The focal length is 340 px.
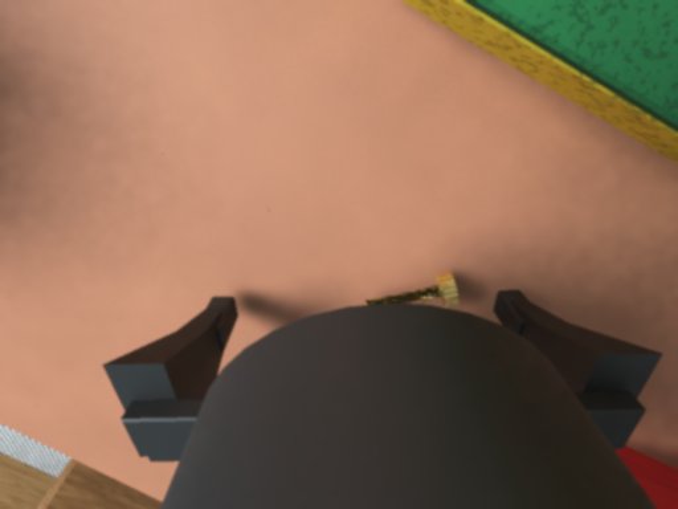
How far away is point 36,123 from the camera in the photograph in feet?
0.342

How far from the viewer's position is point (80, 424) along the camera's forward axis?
0.581ft

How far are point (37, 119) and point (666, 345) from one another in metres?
0.250

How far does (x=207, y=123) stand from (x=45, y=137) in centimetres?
5.1

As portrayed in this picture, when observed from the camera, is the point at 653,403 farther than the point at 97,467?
No

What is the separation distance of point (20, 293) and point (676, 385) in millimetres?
288

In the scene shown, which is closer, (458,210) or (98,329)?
(458,210)

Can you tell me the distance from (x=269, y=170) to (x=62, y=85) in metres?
0.063

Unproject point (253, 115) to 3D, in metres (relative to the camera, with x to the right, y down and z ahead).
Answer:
(-0.026, -0.042, 0.102)

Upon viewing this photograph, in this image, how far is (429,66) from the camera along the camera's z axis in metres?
0.096

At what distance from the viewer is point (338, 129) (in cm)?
10.4

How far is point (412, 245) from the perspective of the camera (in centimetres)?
12.4

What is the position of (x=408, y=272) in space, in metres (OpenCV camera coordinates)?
(0.026, 0.007, 0.129)

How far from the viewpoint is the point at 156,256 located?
0.127 m

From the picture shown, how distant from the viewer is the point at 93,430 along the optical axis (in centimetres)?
17.9

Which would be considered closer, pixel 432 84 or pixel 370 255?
pixel 432 84

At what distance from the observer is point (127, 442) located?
18.4 centimetres

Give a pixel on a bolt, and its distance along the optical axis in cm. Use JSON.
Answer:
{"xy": [431, 292], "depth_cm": 12.5}
